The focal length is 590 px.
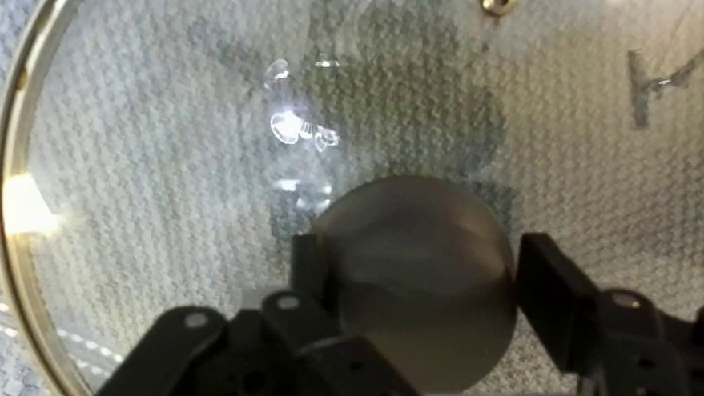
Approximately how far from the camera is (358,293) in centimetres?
15.1

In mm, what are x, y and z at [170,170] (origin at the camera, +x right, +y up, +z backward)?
(-60, 9, -190)

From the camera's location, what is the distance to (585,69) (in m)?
0.189

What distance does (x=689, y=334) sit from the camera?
12.5 cm

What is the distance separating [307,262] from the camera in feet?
0.472

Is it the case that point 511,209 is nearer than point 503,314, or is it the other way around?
point 503,314

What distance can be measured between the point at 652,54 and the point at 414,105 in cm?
7.5

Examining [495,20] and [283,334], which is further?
[495,20]

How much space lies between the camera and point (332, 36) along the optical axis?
0.596 feet

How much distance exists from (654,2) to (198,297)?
0.570ft

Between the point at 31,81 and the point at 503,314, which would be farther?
the point at 31,81

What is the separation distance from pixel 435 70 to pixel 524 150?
0.132 feet

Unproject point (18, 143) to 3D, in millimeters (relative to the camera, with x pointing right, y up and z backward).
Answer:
(-106, 17, -182)

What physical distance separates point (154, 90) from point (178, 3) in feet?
0.090

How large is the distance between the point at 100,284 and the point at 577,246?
16.6 centimetres

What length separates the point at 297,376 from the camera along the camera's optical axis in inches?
4.02

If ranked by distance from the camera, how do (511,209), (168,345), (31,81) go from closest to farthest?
(168,345)
(31,81)
(511,209)

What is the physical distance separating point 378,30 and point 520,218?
0.259 ft

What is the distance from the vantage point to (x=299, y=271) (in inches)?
5.50

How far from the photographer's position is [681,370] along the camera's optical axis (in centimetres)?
9.8

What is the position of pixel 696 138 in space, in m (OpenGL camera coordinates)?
(0.111, 0.019, -0.198)

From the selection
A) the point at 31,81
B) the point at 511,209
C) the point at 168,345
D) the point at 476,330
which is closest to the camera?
the point at 168,345

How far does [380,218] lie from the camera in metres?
0.158
